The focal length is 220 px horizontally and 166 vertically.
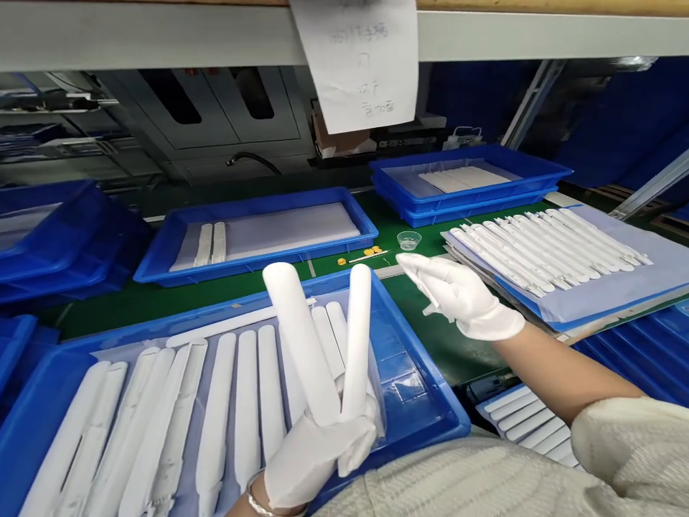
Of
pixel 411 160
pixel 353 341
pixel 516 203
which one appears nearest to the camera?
pixel 353 341

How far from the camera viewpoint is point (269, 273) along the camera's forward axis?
0.220 metres

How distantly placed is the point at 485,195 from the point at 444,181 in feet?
0.709

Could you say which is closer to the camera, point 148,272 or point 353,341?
point 353,341

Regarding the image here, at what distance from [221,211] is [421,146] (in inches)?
45.07

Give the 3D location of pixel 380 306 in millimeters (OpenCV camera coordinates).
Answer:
(70, 120, 421)

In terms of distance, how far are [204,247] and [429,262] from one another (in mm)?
661

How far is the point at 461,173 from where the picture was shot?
0.804 metres

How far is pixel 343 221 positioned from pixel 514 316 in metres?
0.596

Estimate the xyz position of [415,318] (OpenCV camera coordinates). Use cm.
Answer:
(16.6, 18.4, 49.9)

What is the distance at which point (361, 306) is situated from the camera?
254mm

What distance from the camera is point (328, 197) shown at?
2.845ft

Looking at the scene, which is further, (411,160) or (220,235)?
(411,160)

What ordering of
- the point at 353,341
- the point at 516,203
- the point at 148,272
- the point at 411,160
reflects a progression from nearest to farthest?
the point at 353,341 < the point at 148,272 < the point at 516,203 < the point at 411,160

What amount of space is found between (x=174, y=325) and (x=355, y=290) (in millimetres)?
451

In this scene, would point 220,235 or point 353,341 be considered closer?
point 353,341

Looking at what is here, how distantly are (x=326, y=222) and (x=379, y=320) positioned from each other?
18.42 inches

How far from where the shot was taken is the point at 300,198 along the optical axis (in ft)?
2.856

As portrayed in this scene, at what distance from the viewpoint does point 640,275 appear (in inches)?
14.98

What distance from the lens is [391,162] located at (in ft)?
2.775

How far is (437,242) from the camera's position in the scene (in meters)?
0.593

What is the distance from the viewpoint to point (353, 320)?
249 millimetres

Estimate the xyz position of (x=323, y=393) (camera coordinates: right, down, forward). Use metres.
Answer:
(-0.020, 0.181, 0.232)
